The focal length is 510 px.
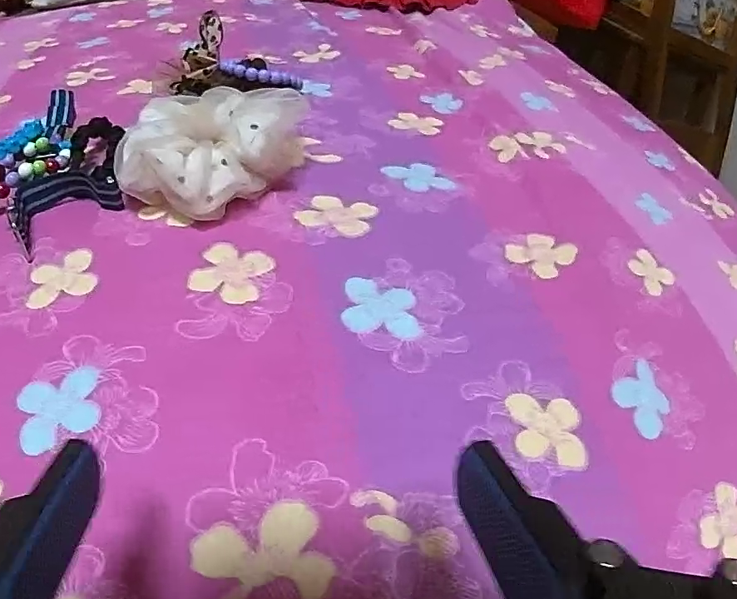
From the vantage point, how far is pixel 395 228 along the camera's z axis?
0.279 meters

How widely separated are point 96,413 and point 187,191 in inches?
4.81

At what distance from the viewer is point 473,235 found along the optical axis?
28.7cm

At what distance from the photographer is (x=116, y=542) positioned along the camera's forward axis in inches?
5.47

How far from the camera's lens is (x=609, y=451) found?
0.198 metres

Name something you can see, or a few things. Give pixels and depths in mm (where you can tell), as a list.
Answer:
- purple bead string [266,76]
- cream scrunchie [212,157]: 253 mm

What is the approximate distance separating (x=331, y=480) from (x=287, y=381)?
0.148 ft

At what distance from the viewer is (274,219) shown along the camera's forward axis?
268mm

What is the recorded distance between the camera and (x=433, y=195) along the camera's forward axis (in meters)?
0.310

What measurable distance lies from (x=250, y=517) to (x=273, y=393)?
52 millimetres

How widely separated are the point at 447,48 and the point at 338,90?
21.0cm

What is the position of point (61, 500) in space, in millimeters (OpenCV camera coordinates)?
(-56, 38, 78)

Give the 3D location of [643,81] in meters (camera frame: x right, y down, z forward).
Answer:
(0.651, -0.485, 0.979)

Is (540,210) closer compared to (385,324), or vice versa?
(385,324)

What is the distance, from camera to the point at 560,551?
75 mm

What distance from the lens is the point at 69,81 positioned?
380mm

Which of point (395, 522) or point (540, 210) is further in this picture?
point (540, 210)

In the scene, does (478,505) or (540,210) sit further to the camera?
(540,210)
